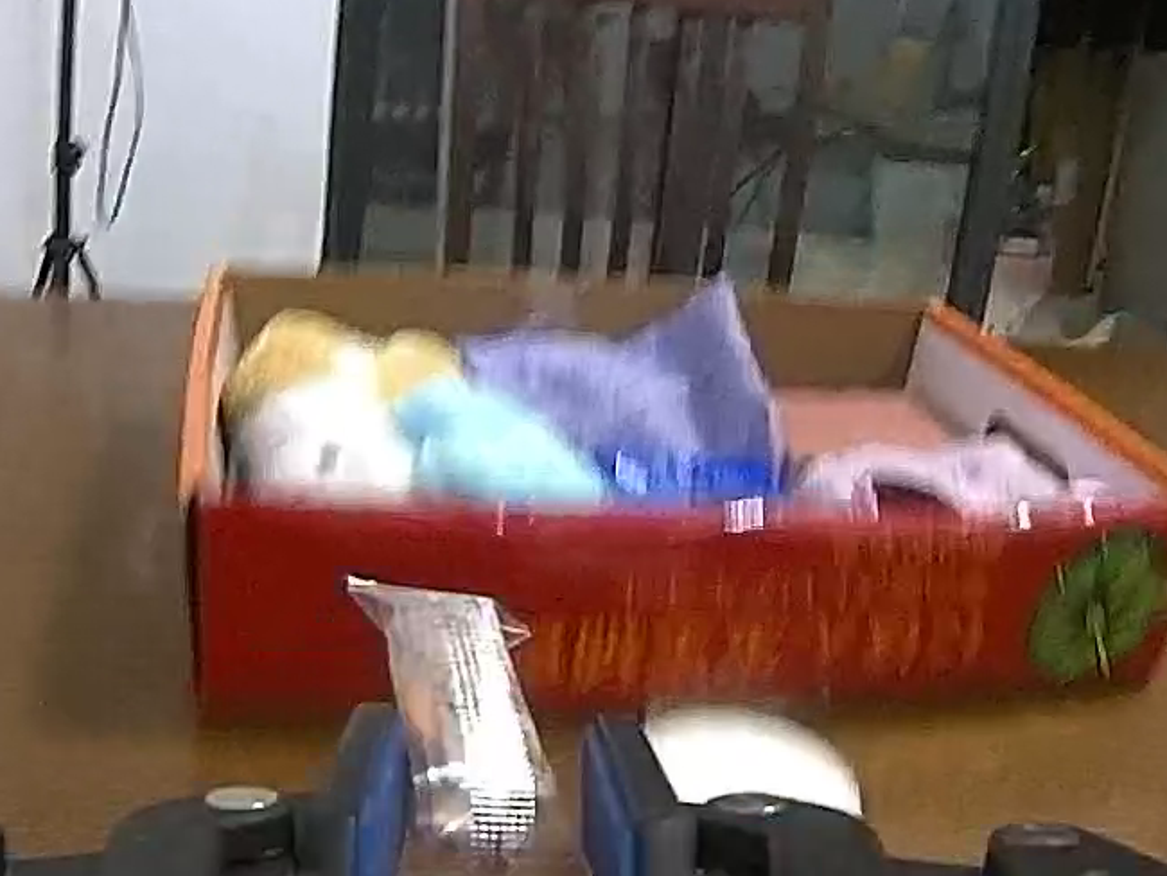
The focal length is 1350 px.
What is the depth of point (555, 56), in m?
1.335
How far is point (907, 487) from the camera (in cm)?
47.5
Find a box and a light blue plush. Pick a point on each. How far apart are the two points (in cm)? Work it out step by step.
Box: at (641, 605), depth ≈ 36.9 cm
Light blue plush: at (482, 442), depth ≈ 44.6 cm
Difference in the image plane ≈ 6.3 cm
Depth difference = 44.6 - 36.9 = 7.7 cm
Distance = √(difference in the image plane² + depth difference²) = √(6.3² + 7.7²) = 9.9 cm
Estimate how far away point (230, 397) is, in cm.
47.5
